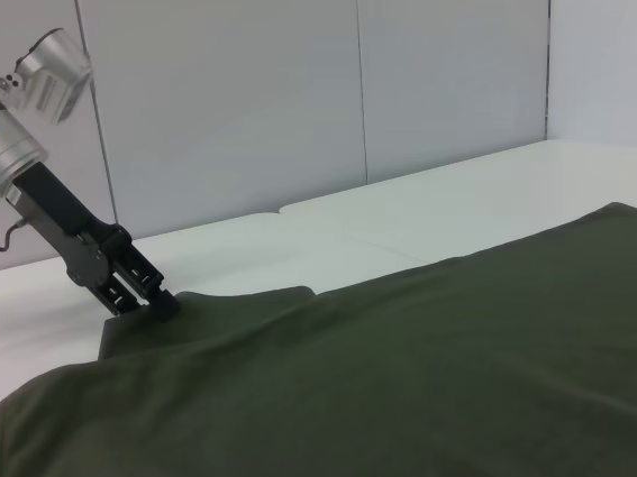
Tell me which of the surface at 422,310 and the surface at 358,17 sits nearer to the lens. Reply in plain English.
The nearer one is the surface at 422,310.
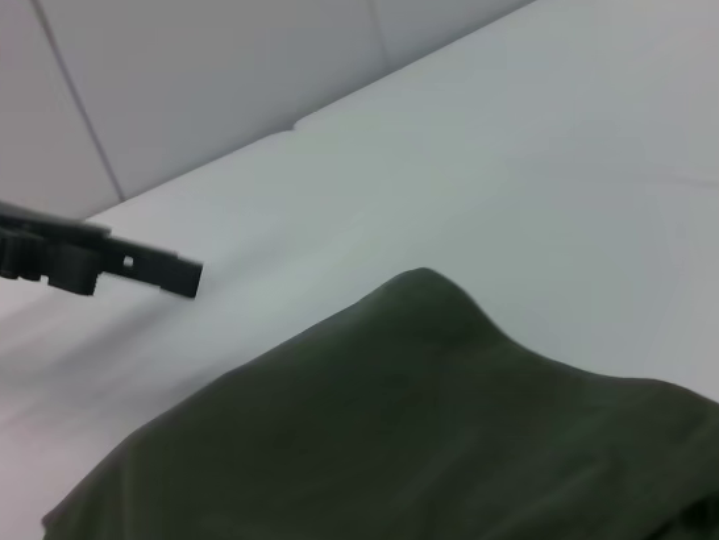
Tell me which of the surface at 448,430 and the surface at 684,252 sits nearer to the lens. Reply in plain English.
The nearer one is the surface at 448,430.
